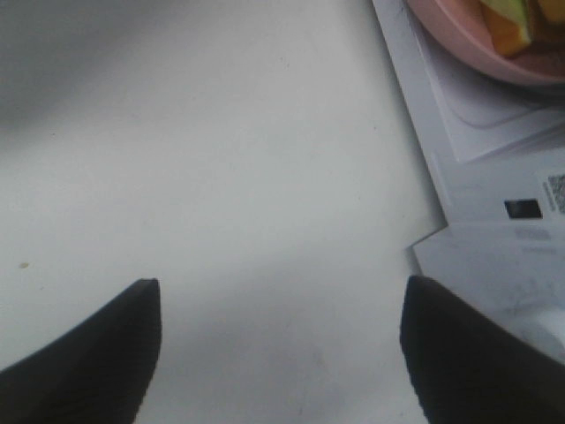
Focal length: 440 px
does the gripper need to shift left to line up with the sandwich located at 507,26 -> No.
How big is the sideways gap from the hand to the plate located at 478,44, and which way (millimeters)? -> Right by 113 mm.
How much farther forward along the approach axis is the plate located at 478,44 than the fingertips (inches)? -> Around 6.3 in.
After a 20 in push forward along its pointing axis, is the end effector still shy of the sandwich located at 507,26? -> No.
